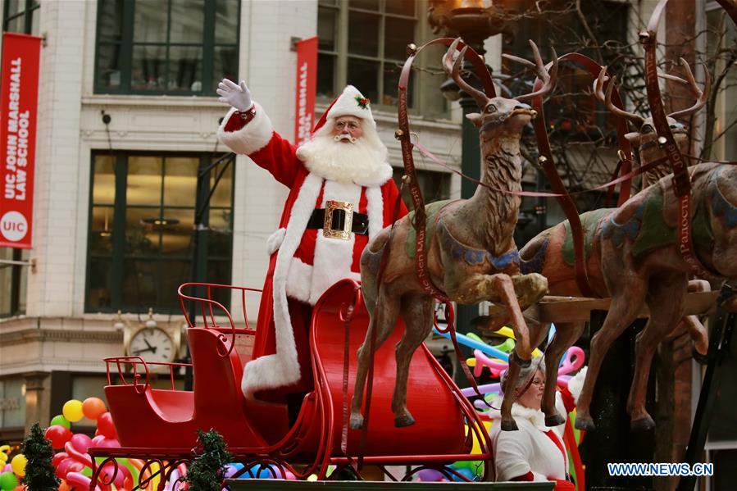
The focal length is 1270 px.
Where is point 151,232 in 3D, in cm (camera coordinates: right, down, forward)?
(-409, -25, 2386)

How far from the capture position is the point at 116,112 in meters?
23.9

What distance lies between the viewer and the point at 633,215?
5.84 metres

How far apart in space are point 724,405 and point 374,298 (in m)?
9.79

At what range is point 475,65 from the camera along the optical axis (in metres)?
6.17

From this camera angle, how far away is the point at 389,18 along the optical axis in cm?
2461

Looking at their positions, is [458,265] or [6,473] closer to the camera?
[458,265]

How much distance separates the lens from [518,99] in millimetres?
6023

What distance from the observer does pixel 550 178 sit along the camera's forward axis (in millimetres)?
5918

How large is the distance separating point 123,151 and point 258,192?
2770 mm

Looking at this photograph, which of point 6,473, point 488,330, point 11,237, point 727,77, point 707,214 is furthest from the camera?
point 11,237

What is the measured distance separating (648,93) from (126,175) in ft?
63.2

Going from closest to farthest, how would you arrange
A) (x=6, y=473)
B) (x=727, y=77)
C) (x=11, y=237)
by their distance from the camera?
(x=6, y=473) < (x=727, y=77) < (x=11, y=237)

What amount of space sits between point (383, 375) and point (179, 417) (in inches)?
76.6

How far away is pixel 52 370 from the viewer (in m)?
23.6

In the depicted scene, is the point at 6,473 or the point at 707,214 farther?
the point at 6,473

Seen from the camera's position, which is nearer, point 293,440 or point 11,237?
point 293,440

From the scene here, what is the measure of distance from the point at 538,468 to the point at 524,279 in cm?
237

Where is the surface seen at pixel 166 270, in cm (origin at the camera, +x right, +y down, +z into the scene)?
(-377, 46, 2370)

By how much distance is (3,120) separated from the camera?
23062mm

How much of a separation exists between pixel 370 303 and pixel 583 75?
43.0ft

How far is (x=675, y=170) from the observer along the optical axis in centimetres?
554

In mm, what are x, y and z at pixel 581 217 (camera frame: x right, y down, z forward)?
(1077, -141, 6398)
